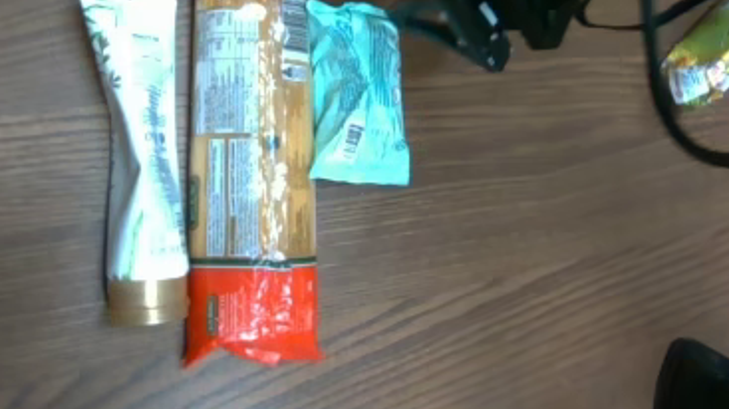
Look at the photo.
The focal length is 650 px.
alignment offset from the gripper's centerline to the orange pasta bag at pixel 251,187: 33 mm to the left, 129 mm down
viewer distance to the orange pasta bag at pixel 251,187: 405 mm
